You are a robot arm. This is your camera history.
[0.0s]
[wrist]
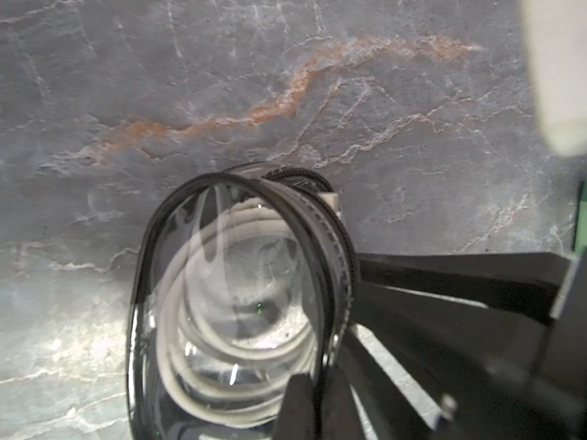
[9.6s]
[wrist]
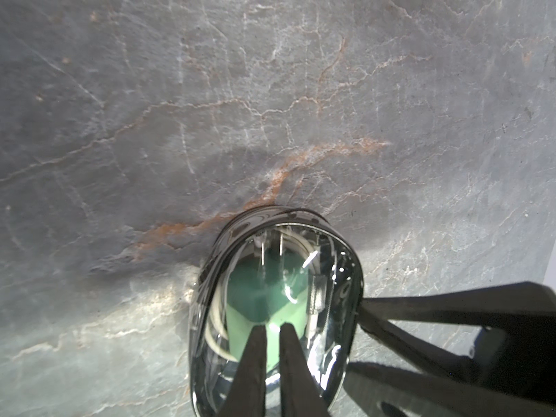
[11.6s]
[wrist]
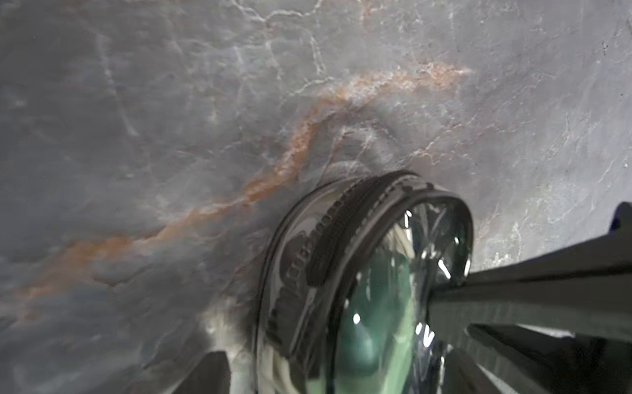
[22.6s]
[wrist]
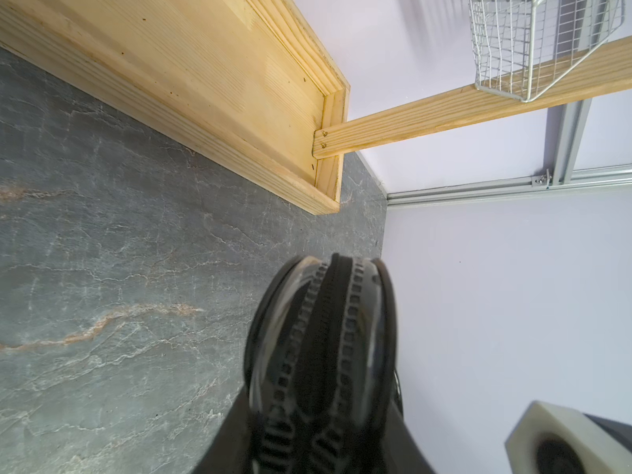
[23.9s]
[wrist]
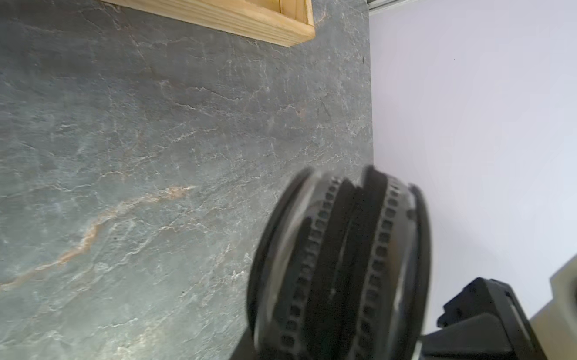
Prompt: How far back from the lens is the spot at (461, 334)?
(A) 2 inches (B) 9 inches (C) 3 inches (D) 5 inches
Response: D

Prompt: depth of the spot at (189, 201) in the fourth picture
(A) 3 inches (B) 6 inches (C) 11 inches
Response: C

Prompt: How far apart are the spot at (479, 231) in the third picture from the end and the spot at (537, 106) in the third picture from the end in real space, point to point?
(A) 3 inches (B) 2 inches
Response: A

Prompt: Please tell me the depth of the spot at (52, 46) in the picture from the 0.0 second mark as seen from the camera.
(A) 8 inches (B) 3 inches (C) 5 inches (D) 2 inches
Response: C

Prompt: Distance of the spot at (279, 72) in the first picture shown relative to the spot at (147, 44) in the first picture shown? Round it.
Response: 2 inches

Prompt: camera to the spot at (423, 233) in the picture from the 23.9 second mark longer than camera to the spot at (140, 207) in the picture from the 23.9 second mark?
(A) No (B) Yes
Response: A

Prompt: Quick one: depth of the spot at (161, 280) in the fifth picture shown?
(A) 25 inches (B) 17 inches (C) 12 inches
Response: C

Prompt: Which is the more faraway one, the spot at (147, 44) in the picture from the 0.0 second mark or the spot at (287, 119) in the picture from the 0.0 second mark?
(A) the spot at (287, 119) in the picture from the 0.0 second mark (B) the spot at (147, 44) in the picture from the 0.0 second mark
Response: A

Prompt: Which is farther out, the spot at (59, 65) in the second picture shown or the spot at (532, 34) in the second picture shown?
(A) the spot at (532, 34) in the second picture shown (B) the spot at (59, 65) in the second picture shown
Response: A

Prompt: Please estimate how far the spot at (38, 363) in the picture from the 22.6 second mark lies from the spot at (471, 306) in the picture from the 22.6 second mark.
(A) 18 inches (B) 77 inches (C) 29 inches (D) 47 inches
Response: C

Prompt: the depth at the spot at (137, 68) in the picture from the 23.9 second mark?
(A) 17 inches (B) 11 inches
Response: B

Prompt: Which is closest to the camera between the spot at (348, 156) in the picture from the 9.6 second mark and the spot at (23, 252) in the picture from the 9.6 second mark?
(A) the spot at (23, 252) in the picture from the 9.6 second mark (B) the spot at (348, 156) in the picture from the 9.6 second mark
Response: A

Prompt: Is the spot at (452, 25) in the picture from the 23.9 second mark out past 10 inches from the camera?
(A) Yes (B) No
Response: A

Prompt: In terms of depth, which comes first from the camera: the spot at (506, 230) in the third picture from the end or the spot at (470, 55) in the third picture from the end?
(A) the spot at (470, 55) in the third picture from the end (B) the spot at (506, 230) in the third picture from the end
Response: A

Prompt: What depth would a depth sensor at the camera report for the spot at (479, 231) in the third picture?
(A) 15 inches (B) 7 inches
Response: B

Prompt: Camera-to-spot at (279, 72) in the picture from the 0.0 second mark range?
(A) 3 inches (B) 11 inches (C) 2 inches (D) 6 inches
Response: D

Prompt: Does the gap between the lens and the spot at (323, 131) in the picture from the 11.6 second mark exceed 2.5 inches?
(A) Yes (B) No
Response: A

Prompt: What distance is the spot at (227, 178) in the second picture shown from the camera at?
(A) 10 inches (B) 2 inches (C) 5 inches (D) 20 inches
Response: C

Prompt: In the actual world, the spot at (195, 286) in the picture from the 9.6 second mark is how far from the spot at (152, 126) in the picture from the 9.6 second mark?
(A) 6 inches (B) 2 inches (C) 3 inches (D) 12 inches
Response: C

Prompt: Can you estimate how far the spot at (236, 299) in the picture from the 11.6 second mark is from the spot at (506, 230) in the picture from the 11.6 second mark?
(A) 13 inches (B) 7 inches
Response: B

